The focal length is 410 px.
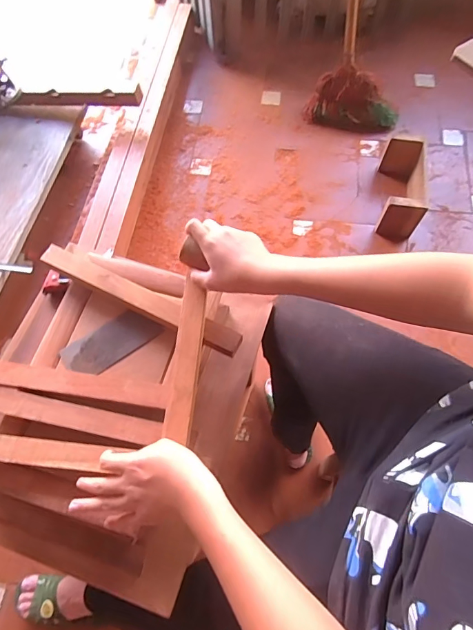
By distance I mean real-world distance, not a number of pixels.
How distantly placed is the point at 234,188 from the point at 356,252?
478 mm

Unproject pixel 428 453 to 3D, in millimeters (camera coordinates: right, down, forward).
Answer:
(184, 133, 394)

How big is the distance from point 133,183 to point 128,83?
1.048 feet

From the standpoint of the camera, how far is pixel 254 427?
110.3cm

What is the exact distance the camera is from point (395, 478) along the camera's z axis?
39.1cm

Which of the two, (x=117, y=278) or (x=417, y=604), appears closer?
(x=417, y=604)

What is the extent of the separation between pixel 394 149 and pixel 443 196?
24.4cm

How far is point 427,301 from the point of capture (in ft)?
1.395

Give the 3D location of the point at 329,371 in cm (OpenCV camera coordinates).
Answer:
(12.9, 7.9, 56.7)

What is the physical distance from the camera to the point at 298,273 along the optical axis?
1.607 ft

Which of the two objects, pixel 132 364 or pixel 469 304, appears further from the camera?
pixel 132 364

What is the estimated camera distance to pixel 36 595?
0.919 m

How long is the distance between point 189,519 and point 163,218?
1129 millimetres

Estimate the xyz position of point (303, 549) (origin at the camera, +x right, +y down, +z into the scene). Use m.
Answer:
(0.072, 0.253, 0.443)

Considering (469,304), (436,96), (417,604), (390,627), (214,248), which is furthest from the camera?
(436,96)

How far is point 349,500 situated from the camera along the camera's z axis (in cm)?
45.7

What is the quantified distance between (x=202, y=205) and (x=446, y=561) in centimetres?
129.0

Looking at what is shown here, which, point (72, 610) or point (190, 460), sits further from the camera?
point (72, 610)

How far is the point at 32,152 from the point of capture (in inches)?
54.43

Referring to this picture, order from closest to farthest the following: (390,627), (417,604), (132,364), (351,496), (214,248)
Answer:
(417,604), (390,627), (351,496), (214,248), (132,364)

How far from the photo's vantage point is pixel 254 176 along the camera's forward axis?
146.2 centimetres

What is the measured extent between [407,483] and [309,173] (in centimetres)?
127.6

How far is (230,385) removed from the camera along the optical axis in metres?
0.665
